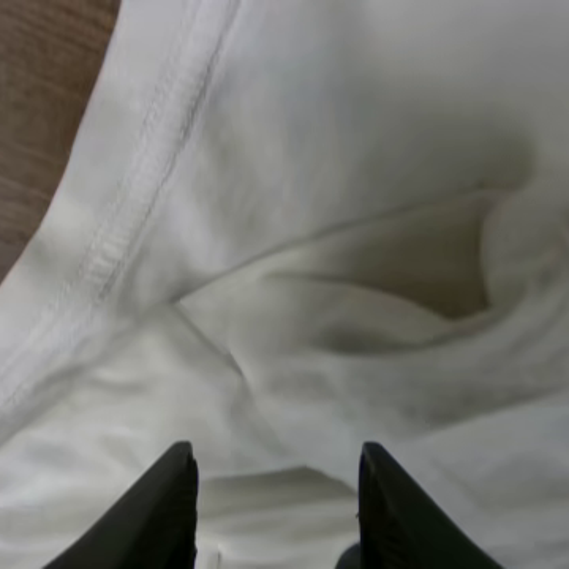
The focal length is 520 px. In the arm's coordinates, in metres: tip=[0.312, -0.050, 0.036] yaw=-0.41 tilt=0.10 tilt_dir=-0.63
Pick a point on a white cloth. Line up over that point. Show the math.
White cloth: at (500, 329)
Where the gripper would land: (263, 343)
Offset right in the image ≈ 0.063 m
Offset up in the image ≈ 0.001 m
Image right, in the arm's axes = (cos(yaw), sin(yaw)) = (cos(-0.41), sin(-0.41)) = (0.917, -0.399)
Image up, in the arm's axes = (-sin(yaw), cos(yaw)) = (0.399, 0.917)
Move = offset right · image right + offset up · image up = 0.063 · (0.917, -0.399) + 0.001 · (0.399, 0.917) = (0.058, -0.024) m
Target = tip + move = (0.312, -0.050) + (0.058, -0.024) = (0.370, -0.074) m
Length of the move = √(0.058² + (-0.024)²) = 0.063 m
Lined up before moving (within 0.02 m)? 0.063 ≥ 0.02, so no
